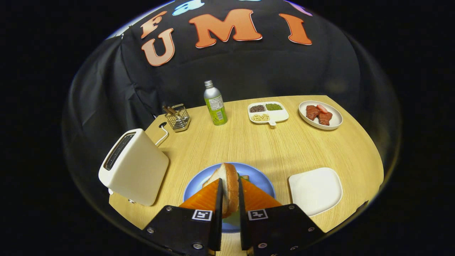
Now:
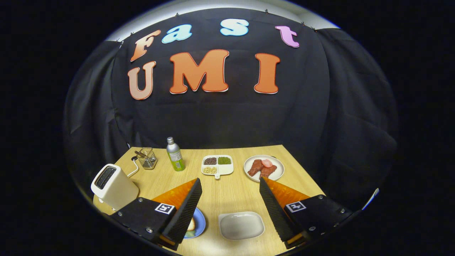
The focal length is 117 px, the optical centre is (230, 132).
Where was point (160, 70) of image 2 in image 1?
[180, 32]
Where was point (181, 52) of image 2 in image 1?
[199, 15]
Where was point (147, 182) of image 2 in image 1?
[180, 148]
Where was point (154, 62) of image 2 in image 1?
[171, 29]
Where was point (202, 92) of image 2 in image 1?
[233, 42]
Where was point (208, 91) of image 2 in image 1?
[241, 40]
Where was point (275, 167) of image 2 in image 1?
[331, 113]
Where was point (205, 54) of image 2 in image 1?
[228, 13]
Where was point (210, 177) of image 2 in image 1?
[263, 126]
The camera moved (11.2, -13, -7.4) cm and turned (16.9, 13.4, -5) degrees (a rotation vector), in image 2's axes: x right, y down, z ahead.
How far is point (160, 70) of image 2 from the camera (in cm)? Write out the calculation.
Same point in image 1: (180, 32)
Lens distortion: too large to triangulate
Estimated depth ≈ 55.9 cm
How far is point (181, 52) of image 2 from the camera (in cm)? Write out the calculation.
Same point in image 1: (199, 15)
Lens distortion: too large to triangulate
Estimated depth ≈ 50.9 cm
